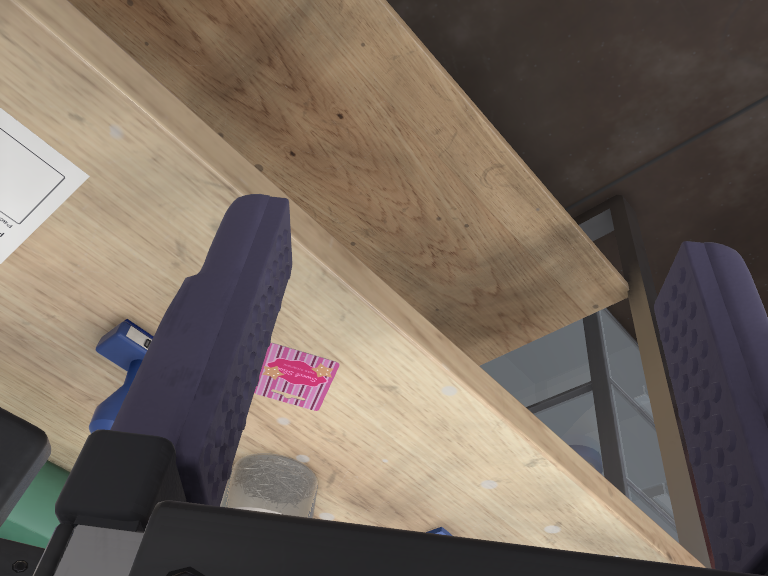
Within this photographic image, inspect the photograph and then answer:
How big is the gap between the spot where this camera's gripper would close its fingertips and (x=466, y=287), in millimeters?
1041

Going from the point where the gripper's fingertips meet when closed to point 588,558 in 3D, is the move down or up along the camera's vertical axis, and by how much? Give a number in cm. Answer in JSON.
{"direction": "down", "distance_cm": 3.3}

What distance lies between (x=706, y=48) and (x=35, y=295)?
1.047 m

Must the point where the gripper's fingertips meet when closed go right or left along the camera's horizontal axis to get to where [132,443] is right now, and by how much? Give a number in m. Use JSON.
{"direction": "left", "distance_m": 0.047}

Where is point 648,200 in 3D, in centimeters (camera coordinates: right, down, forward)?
(49.3, -16.3, 130.4)

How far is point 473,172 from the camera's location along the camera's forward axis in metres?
1.007

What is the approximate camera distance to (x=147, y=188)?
387mm

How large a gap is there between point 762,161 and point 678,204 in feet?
0.503

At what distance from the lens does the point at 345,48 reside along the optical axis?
89.8 centimetres

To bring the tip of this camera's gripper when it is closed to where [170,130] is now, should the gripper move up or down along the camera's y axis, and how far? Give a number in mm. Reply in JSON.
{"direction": "up", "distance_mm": 75}

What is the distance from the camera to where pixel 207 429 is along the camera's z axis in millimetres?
89

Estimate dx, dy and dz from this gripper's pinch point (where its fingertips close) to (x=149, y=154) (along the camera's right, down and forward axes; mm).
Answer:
(-142, -64, 242)

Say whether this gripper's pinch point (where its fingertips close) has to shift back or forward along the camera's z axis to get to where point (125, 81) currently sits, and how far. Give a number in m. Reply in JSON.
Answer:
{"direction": "forward", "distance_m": 0.223}

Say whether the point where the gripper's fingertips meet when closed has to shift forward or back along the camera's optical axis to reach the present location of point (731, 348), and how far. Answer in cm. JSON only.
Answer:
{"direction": "back", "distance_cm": 2.6}

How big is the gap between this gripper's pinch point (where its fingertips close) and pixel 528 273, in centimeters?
102.2

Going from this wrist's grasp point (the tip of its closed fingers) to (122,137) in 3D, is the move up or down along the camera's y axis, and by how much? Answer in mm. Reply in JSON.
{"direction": "up", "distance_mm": 72}

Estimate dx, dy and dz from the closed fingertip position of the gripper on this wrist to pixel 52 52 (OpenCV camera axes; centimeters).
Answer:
(-17.6, -10.7, 20.7)

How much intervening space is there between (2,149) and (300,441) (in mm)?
291

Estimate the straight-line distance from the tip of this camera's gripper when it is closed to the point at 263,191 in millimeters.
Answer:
287

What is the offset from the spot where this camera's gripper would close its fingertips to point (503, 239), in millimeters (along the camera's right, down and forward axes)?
(168, -69, 956)
